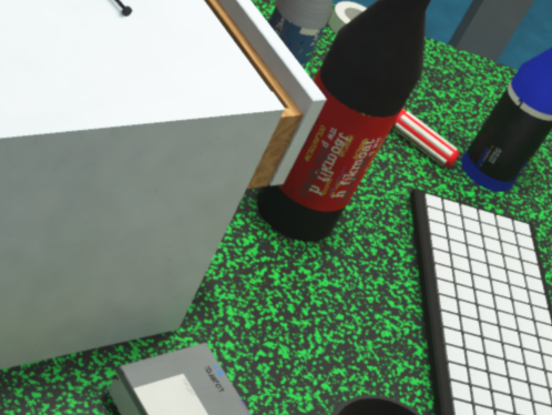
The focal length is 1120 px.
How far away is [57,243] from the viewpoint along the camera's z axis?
705 mm

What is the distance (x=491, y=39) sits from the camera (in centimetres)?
234.5

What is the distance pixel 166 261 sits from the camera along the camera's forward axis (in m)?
0.787

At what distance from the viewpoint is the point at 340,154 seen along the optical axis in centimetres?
92.5

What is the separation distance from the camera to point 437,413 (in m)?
0.899

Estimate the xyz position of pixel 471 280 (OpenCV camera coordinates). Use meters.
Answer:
(0.177, 0.066, 1.019)

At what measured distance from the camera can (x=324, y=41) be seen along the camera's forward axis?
1244 millimetres

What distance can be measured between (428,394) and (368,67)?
27.0 cm

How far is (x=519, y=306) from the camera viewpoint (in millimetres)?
1012

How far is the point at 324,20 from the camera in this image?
1078 millimetres

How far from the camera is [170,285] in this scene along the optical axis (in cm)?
81.4

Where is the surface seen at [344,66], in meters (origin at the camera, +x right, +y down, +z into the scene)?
(0.054, -0.111, 0.882)

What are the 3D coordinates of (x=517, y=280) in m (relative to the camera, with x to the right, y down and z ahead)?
(0.222, 0.067, 1.039)

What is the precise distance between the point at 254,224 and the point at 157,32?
29.1cm

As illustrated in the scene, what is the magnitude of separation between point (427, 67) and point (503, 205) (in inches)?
8.65
